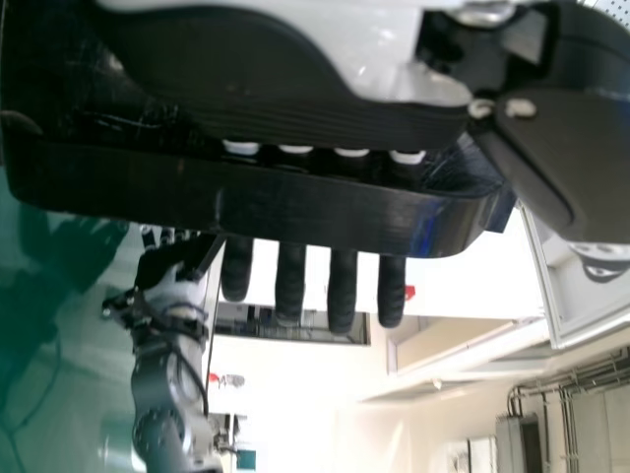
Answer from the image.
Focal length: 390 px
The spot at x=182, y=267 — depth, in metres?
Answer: Estimated at 0.351 metres.
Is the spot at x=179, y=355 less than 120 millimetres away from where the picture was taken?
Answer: no
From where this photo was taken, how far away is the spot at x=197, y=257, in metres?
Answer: I'd estimate 0.351 metres.
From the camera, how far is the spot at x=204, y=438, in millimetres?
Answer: I'd say 254 millimetres.
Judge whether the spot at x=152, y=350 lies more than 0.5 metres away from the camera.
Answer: no
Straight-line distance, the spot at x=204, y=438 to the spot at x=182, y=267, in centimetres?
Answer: It's about 16.1 centimetres.
